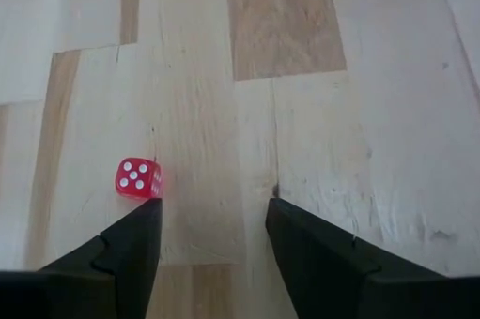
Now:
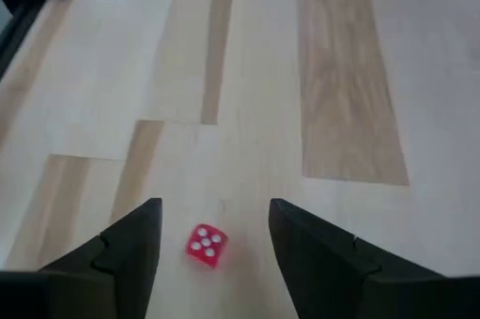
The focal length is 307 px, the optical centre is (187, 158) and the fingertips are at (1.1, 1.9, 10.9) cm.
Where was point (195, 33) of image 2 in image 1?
out of view
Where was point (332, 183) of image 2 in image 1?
[265, 82]
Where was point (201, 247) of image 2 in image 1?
[130, 181]
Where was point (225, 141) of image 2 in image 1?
[148, 57]
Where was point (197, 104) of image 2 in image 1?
[115, 24]
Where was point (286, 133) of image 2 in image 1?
[212, 36]
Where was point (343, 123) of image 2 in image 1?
[274, 12]
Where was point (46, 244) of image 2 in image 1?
out of view
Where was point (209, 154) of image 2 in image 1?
[132, 75]
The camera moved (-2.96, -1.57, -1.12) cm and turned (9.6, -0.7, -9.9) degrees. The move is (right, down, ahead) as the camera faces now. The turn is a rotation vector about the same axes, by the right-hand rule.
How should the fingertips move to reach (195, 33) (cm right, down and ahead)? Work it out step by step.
Match in image 1: out of view, so can't triangulate
Estimated depth ≈ 19.8 cm
Right of the camera = (x - centre x) × depth / focal length = (195 - 187) × 19.8 / 307 = 0.5 cm
Down from the camera = (y - centre y) × depth / focal length = (33 - 158) × 19.8 / 307 = -8.1 cm
From the fingertips = (right, down, depth) - fingertips = (0.5, -8.1, 19.8) - (1.1, 1.9, 10.9) = (-0.6, -10.0, 8.9) cm
If I closed now, would that point be between the fingertips? no
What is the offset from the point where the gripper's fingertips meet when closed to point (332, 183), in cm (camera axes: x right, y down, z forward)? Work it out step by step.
Match in image 1: (265, 82)
Lens distortion: small
Corrected for the turn = (265, 82) rotated by (-9.6, 0.7, 9.9) degrees = (274, 149)
Parallax in x = 274 - 332 = -58 px
Pixels from centre = 274 - 187 = 87 px
Depth = (focal length × move right - pixels from centre × move ahead) / parallax = (307 × (-2.96) - 87 × (-1.12)) / (-58) = (-908.72 - (-97.44)) / (-58) = -811.28 / (-58) = 14.0 cm
Right of the camera = (x - centre x) × depth / focal length = (332 - 187) × 14.0 / 307 = 6.6 cm
Down from the camera = (y - centre y) × depth / focal length = (183 - 158) × 14.0 / 307 = 1.1 cm
From the fingertips = (right, down, depth) - fingertips = (6.6, 1.1, 14.0) - (1.1, 1.9, 10.9) = (5.5, -0.8, 3.1) cm
If I closed now, would that point be between the fingertips? no
